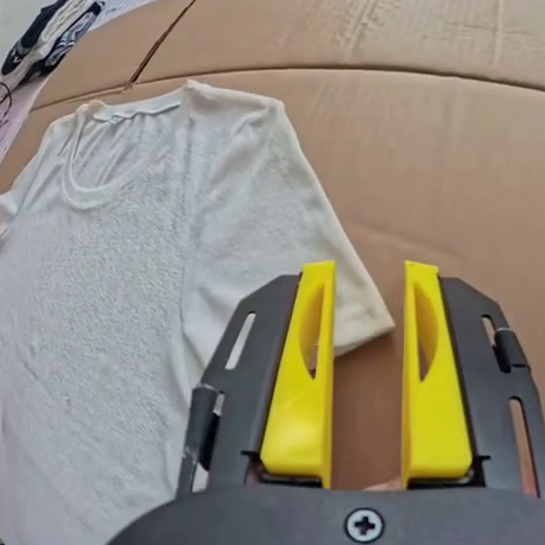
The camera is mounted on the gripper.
Query: Give me the depth of point 450,25.
Result: ~0.284 meters
Query: Give me the depth of point 198,210.
Result: ~0.333 meters
Query: Give me the depth of point 103,463.
Result: ~0.305 meters
Query: Give me the depth of point 509,58.
Result: ~0.243 meters
